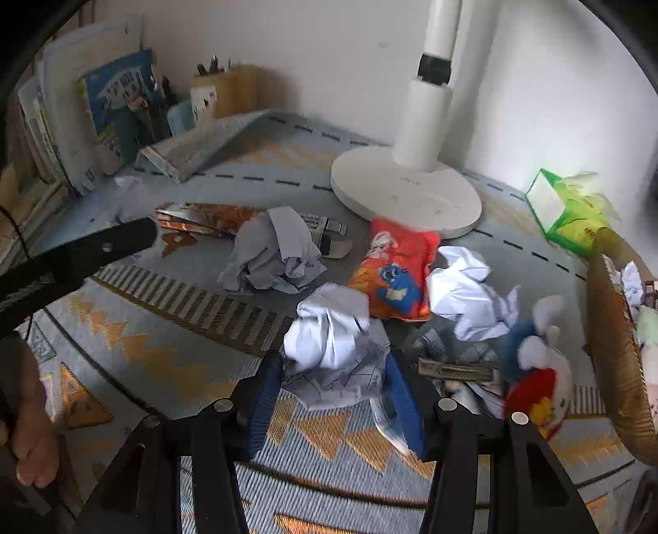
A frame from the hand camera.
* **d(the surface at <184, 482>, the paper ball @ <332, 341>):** 110 millimetres
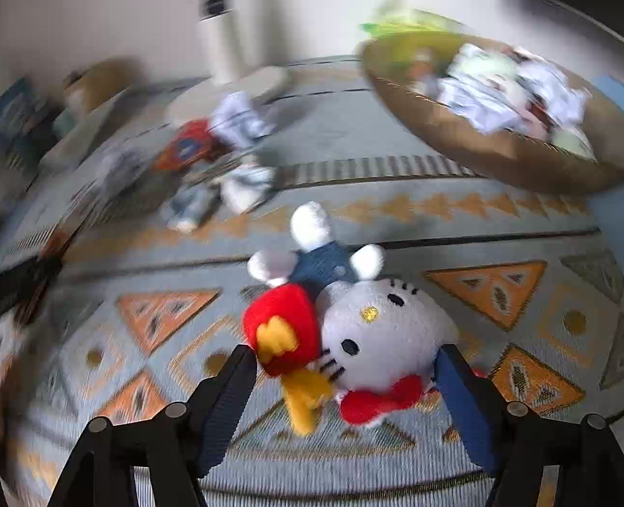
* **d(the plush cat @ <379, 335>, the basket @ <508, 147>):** 109 millimetres
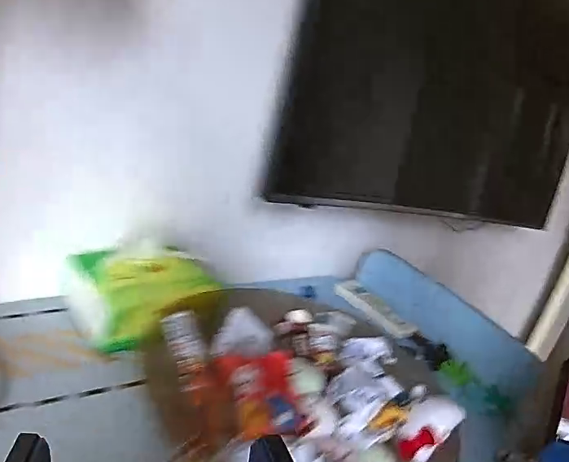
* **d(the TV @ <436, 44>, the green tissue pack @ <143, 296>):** 438 millimetres
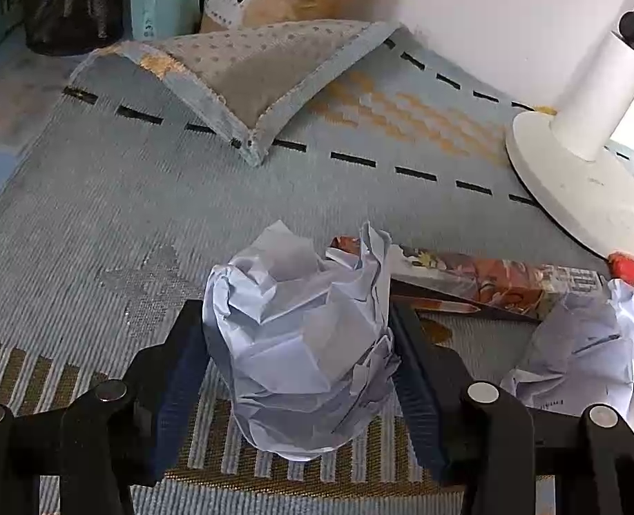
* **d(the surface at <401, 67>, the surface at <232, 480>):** 284 millimetres
